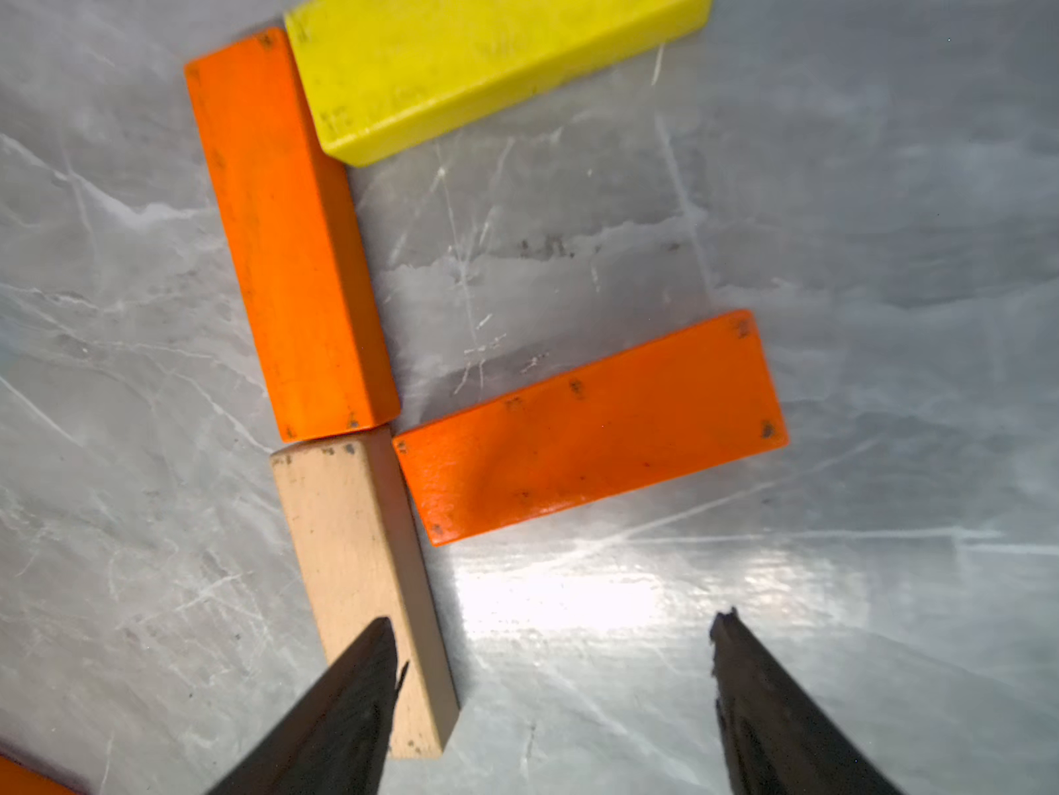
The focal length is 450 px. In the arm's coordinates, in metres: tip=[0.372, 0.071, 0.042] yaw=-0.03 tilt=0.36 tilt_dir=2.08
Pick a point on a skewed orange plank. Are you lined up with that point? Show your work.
Skewed orange plank: at (588, 426)
Where the gripper would land: (580, 564)
Gap right in the picture ≈ 0.003 m
Gap up in the picture ≈ 0.040 m
Picture right, in the arm's axes = (cos(yaw), sin(yaw)) = (cos(-0.03), sin(-0.03)) = (1.000, -0.030)
Picture up, in the arm's axes = (-sin(yaw), cos(yaw)) = (0.030, 1.000)
Move = gap right × picture right + gap up × picture up = 0.003 × (1.000, -0.030) + 0.040 × (0.030, 1.000) = (0.004, 0.040) m
Goal = tip + move = (0.372, 0.071) + (0.004, 0.040) = (0.376, 0.111) m
Length of the move = √(0.004² + 0.040²) = 0.040 m
Lined up (within 0.02 m)? 0.040 ≥ 0.02, so no
